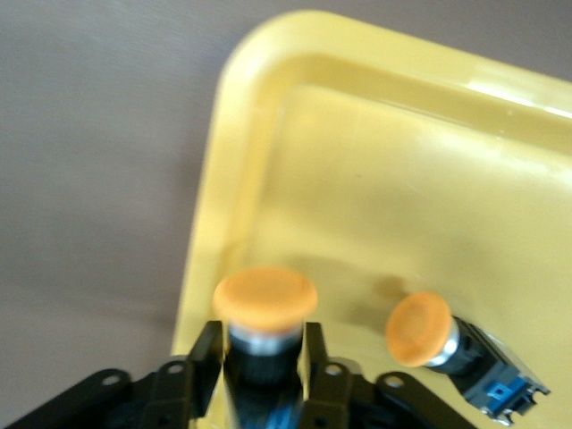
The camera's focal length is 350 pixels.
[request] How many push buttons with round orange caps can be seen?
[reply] Two push buttons
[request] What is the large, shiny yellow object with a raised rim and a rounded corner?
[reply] It is a yellow tray.
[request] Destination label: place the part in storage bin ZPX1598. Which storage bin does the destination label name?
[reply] The label names storage bin ZPX1598.
[request] Let me know the depth of the yellow button at 265,295. A rough figure will do.
[reply] around 14cm
[request] how wide the yellow button at 265,295 is? A rough figure will do.
[reply] around 4cm
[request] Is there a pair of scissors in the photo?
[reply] No, there are no scissors in the photo.
